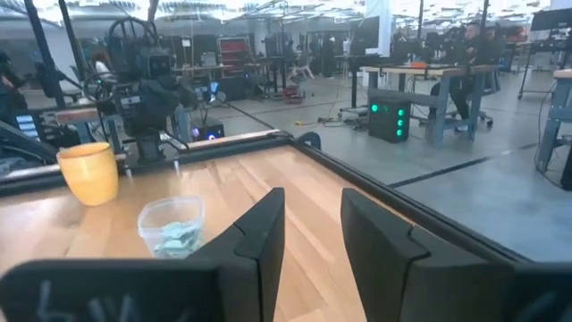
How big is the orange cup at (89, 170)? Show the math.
Real span ≈ 11.9 cm
Endpoints: (81, 145), (101, 203)
Span in pixels = sqrt((101 - 81)^2 + (203 - 145)^2) = 61 px
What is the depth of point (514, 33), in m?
4.086
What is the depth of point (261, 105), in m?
5.092
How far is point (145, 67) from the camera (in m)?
0.560
